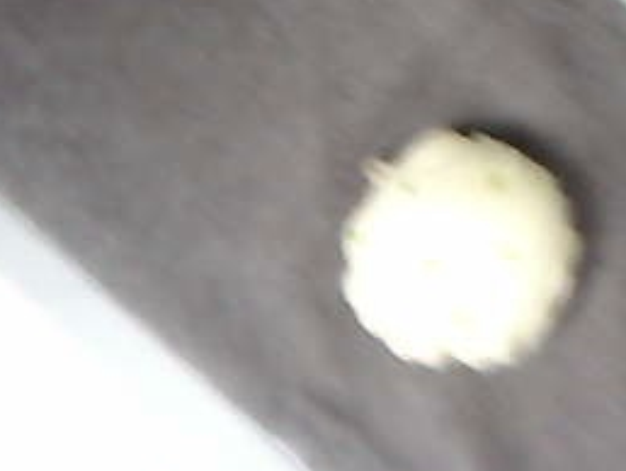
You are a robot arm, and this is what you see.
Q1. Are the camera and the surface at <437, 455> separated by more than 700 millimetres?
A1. no

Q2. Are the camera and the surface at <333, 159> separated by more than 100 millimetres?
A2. yes

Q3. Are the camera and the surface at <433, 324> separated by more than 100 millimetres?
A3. yes

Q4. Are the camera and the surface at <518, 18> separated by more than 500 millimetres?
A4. no

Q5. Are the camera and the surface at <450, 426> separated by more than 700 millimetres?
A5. no

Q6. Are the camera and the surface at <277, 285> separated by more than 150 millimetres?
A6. yes

